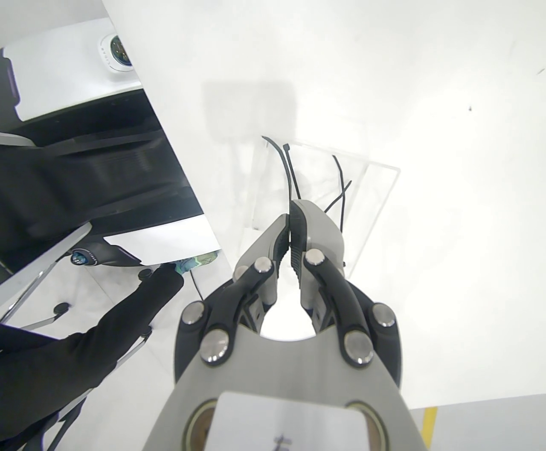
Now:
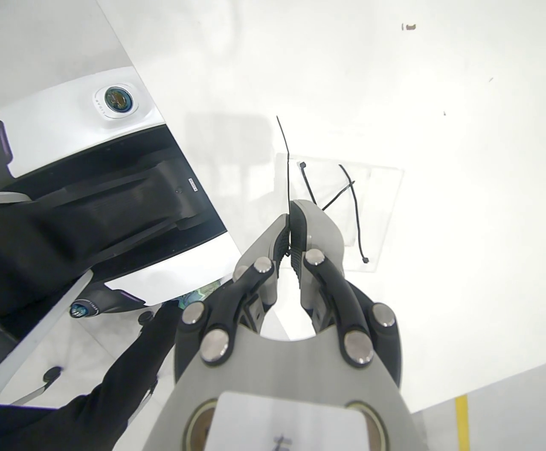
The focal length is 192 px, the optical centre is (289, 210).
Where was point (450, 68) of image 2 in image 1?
[484, 53]
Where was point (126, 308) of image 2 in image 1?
[124, 263]
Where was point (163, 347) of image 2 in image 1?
[156, 303]
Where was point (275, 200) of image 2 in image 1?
[257, 182]
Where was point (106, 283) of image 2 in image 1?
[105, 238]
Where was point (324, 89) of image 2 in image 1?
[326, 60]
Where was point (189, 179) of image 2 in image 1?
hidden
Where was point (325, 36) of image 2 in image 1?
out of view
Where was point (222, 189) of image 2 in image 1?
[200, 163]
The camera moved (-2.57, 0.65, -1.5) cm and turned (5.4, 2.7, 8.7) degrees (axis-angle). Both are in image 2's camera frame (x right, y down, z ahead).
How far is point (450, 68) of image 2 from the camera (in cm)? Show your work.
Match in image 1: (484, 53)
Lens distortion: small
Corrected for the turn = (484, 53) rotated by (-5.4, -2.7, -8.7) degrees = (432, 63)
Parallax in x = 432 - 450 = -18 px
Pixels from centre = 432 - 289 = 143 px
Depth = (focal length × move right - pixels from centre × move ahead) / parallax = (192 × (-2.57) - 143 × (-1.5)) / (-18) = (-493.44 - (-214.5)) / (-18) = -278.94 / (-18) = 15.5 cm
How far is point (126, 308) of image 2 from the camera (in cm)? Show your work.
Match in image 1: (124, 263)
Lens distortion: small
Corrected for the turn = (124, 263) rotated by (-5.4, -2.7, -8.7) degrees = (113, 313)
Parallax in x = 113 - 126 = -13 px
Pixels from centre = 113 - 289 = -176 px
Depth = (focal length × move right - pixels from centre × move ahead) / parallax = (192 × (-2.57) - (-176) × (-1.5)) / (-13) = (-493.44 - 264) / (-13) = -757.44 / (-13) = 58.3 cm
